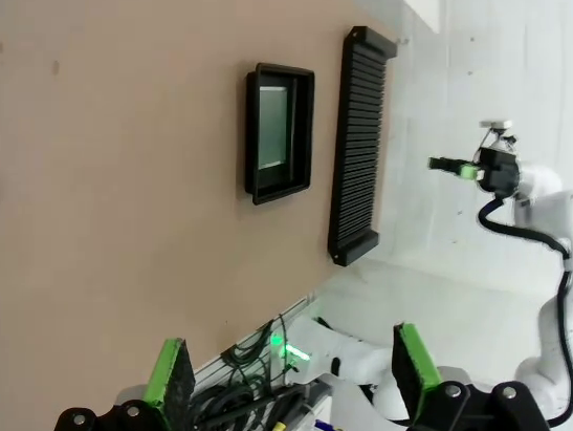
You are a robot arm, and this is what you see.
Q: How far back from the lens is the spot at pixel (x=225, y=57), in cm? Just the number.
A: 44.2
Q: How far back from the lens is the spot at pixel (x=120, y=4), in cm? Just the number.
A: 30.8
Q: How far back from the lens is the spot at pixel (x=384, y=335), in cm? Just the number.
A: 202.3
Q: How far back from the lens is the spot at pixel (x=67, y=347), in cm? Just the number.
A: 33.2
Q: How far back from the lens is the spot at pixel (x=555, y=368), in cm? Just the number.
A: 55.4
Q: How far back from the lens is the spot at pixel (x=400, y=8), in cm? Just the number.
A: 169.5
